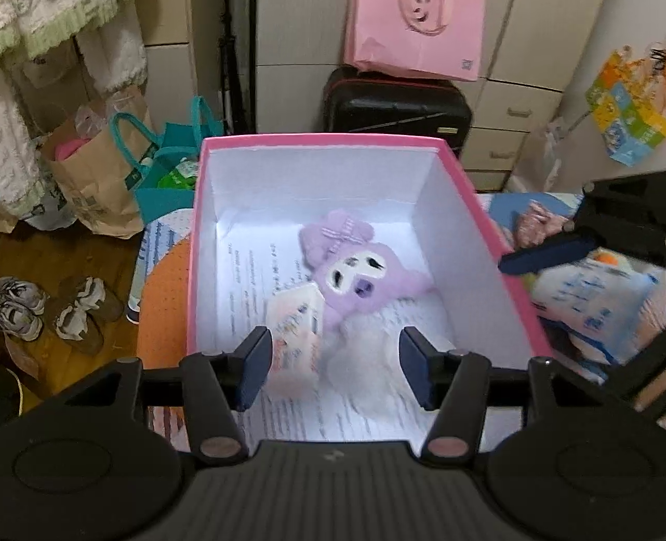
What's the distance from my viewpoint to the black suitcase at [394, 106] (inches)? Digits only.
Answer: 32.0
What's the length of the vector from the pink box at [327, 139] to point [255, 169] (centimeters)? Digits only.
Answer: 6.5
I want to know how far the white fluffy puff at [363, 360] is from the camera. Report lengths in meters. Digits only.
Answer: 0.267
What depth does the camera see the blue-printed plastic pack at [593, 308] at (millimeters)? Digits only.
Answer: 268
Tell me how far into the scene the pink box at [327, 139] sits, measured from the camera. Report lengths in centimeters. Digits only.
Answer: 30.1
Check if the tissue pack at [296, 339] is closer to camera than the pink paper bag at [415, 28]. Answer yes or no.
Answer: Yes.
